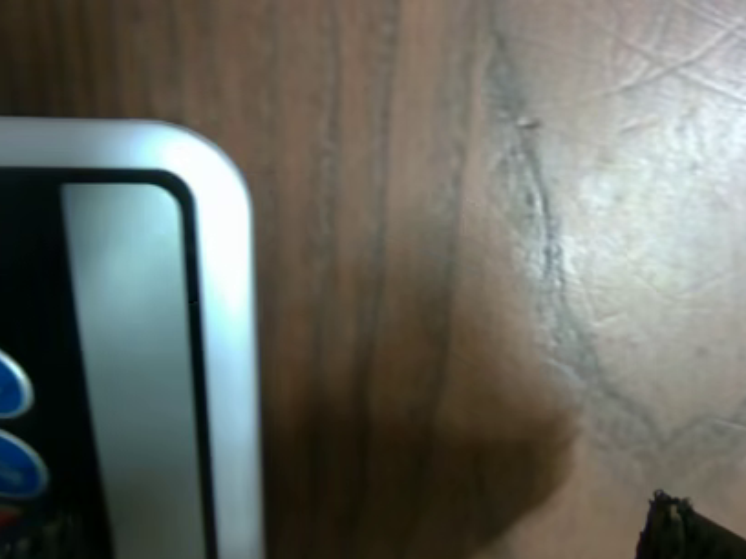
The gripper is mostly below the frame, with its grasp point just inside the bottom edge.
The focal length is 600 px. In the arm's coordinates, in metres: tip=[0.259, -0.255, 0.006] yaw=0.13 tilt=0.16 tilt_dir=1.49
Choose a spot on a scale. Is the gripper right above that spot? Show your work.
Scale: pixel (145, 366)
Where the gripper would land: (360, 479)
Error right in the picture ≈ -0.031 m
Error up in the picture ≈ 0.029 m
Picture right, in the arm's axes = (cos(yaw), sin(yaw)) = (cos(0.13), sin(0.13)) = (0.992, 0.130)
Picture up, in the arm's axes = (-sin(yaw), cos(yaw)) = (-0.130, 0.992)
Move = error right × picture right + error up × picture up = -0.031 × (0.992, 0.130) + 0.029 × (-0.130, 0.992) = (-0.035, 0.025) m
Target = tip + move = (0.259, -0.255) + (-0.035, 0.025) = (0.224, -0.230) m
Distance to move = √((-0.035)² + 0.025²) = 0.043 m
Lined up (within 0.02 m)? 0.043 ≥ 0.02, so no
